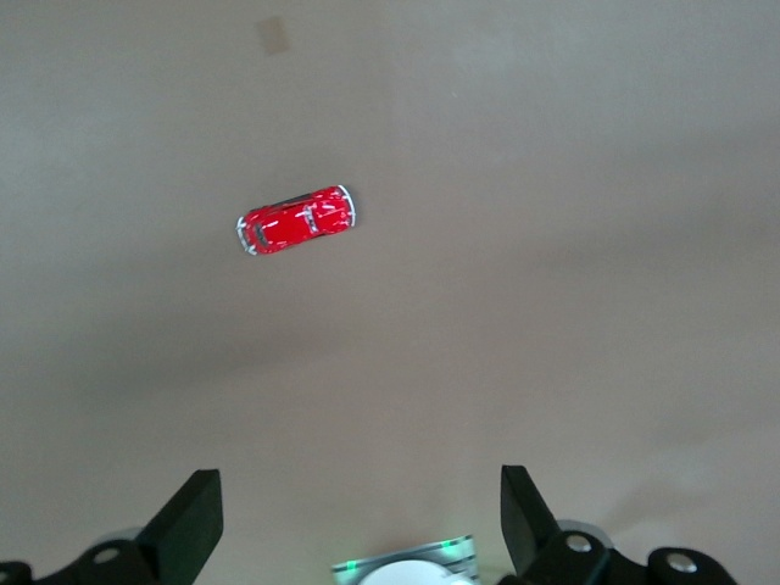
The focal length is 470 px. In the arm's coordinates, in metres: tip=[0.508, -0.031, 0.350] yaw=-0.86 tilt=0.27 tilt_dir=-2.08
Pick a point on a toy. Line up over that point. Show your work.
Toy: at (299, 219)
Going straight down, the gripper lands at: (350, 242)
Gap right in the image: about -0.049 m
Gap up in the image: about 0.033 m
Image right, in the arm's axes = (cos(yaw), sin(yaw)) = (cos(-0.86), sin(-0.86)) = (0.652, -0.758)
Image up, in the arm's axes = (-sin(yaw), cos(yaw)) = (0.758, 0.652)
Move = gap right * image right + gap up * image up = -0.049 * (0.652, -0.758) + 0.033 * (0.758, 0.652) = (-0.007, 0.059) m
Target = tip + move = (0.508, -0.031) + (-0.007, 0.059) = (0.501, 0.028) m
Distance to move = sqrt((-0.007)^2 + 0.059^2) = 0.059 m
Already lined up (within 0.02 m)? 0.059 >= 0.02, so no
